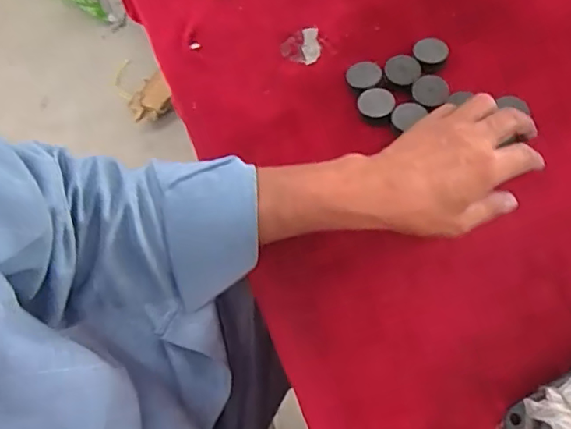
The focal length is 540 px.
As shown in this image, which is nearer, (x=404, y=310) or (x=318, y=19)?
(x=404, y=310)

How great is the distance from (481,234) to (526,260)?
3.9cm

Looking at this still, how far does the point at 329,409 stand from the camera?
1.293 ft

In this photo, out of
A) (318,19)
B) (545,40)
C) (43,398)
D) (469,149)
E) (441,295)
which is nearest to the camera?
(43,398)

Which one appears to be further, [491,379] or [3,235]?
[491,379]

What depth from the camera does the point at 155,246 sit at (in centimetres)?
39.3

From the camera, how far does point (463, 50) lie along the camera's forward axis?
0.491 meters

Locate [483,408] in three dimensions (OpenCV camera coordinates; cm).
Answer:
(13.5, 13.0, 37.2)

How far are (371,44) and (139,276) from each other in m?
0.302

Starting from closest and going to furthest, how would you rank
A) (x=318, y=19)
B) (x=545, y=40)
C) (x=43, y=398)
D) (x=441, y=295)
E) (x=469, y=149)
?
(x=43, y=398) → (x=469, y=149) → (x=441, y=295) → (x=545, y=40) → (x=318, y=19)

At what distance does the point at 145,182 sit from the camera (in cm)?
39.3

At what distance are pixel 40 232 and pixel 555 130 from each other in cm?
40.5

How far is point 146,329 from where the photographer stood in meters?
0.564

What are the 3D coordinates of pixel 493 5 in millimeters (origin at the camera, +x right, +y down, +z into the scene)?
(211, -212, 511)

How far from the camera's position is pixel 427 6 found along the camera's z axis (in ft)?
1.695

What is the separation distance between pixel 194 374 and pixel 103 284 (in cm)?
17.8

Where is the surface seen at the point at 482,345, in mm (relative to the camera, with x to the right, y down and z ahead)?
(144, 94, 392)

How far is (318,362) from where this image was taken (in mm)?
408

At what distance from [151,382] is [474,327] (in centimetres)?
27.7

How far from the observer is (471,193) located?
1.212 ft

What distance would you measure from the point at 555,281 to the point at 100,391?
33.1cm

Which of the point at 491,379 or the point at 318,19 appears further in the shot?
the point at 318,19

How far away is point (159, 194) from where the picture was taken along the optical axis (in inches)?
15.20
